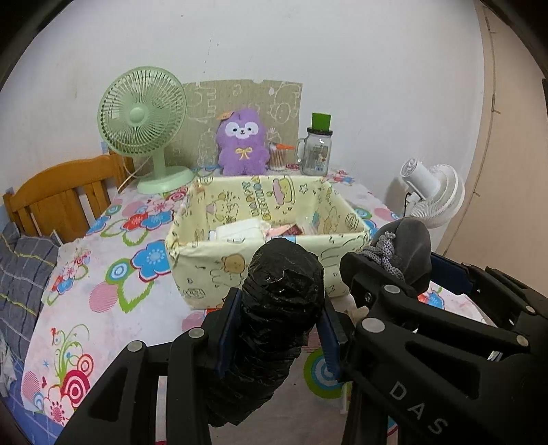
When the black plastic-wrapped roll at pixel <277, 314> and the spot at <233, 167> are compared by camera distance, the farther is the spot at <233, 167>.
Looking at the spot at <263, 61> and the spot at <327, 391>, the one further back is the spot at <263, 61>.
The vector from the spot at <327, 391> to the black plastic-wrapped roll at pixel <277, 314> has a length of 13.7 cm.
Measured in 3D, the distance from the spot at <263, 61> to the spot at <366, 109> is 40.1 cm.
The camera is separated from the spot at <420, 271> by 10.8 cm.
